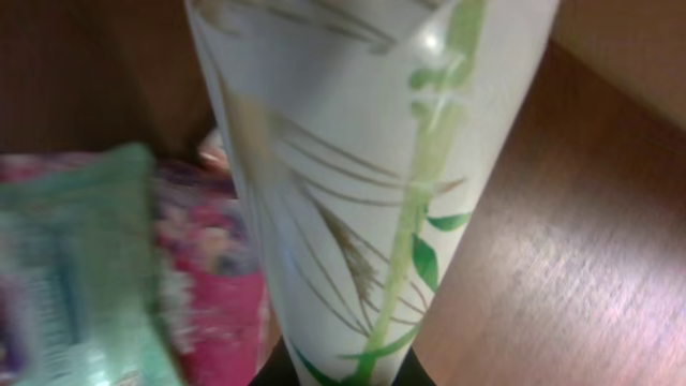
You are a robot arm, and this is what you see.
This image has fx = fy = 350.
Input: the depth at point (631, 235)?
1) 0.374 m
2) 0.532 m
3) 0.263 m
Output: 3
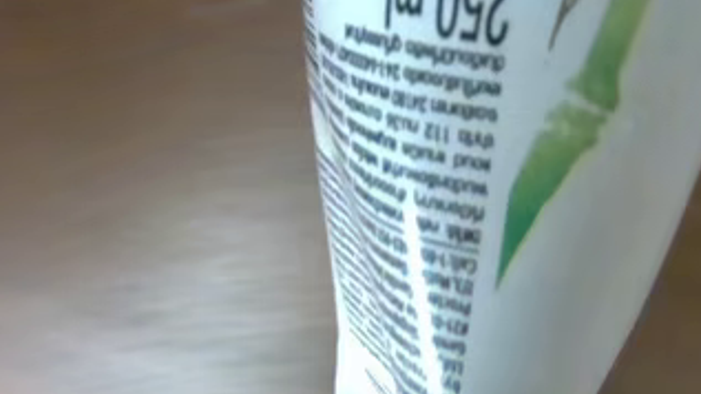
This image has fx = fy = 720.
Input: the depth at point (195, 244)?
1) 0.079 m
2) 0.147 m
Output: 2
